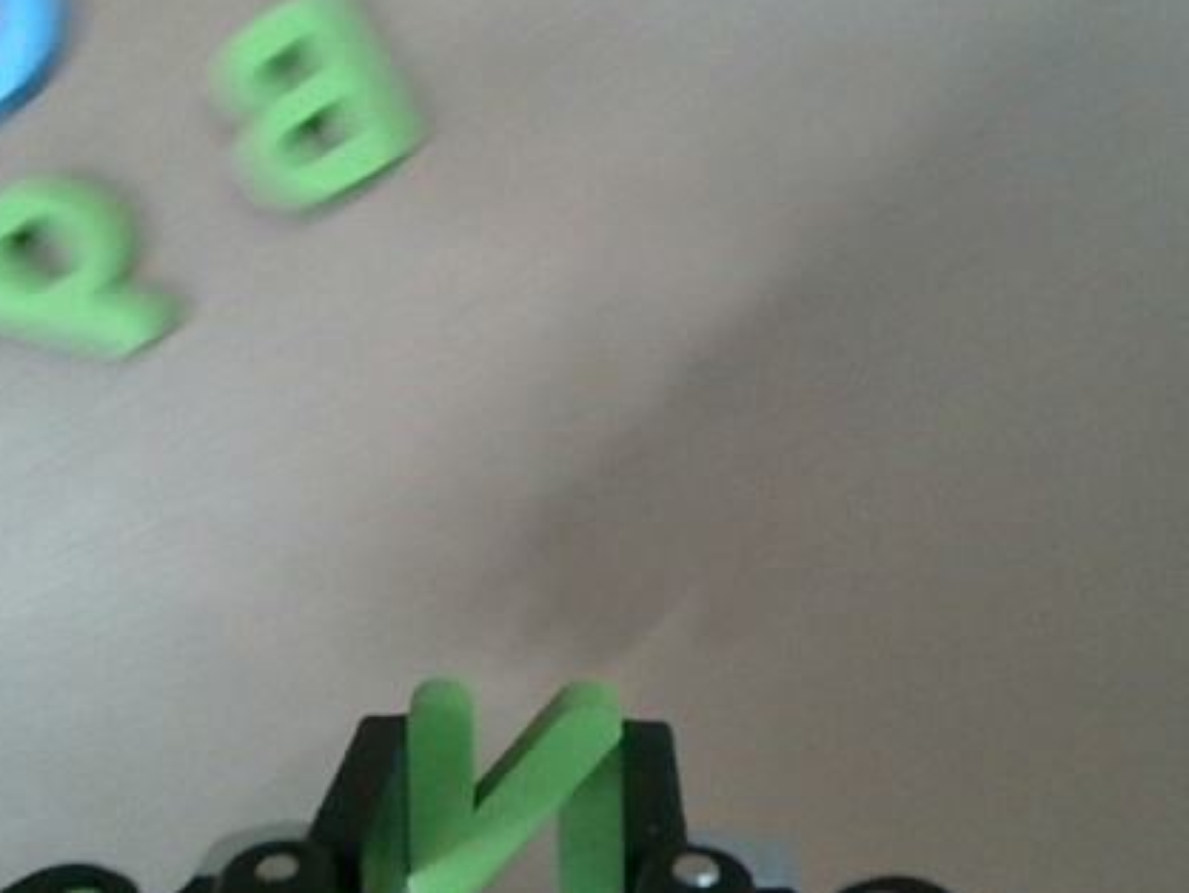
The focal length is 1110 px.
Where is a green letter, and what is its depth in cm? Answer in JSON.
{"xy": [309, 84], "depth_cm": 18.0}
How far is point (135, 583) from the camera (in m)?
0.192
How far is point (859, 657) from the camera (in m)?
0.203
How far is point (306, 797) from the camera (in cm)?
19.9
